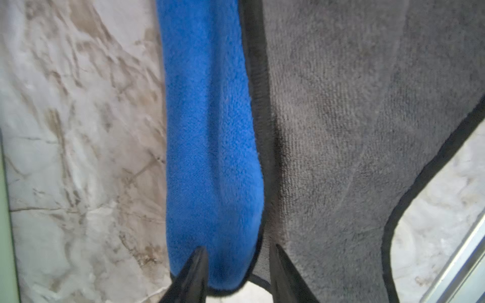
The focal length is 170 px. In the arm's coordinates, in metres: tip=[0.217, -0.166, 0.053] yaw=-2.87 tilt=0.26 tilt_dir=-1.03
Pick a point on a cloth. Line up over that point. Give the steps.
Cloth: at (214, 177)
Spot straight below the gripper: (243, 210)
Gap right in the image: about -0.016 m
Gap up in the image: about 0.037 m
Image right, in the arm's axes = (cos(yaw), sin(yaw)) = (cos(-2.87), sin(-2.87)) = (-0.963, -0.268)
Image up, in the arm's axes = (-sin(yaw), cos(yaw)) = (0.268, -0.963)
Move = gap right * image right + gap up * image up = -0.016 * (-0.963, -0.268) + 0.037 * (0.268, -0.963) = (0.025, -0.031) m
New position = tip + move = (0.217, -0.166) + (0.025, -0.031) = (0.242, -0.197) m
Distance to move = sqrt(0.025^2 + (-0.031)^2) = 0.040 m
Lined up to begin with (within 0.02 m)? 0.040 >= 0.02, so no
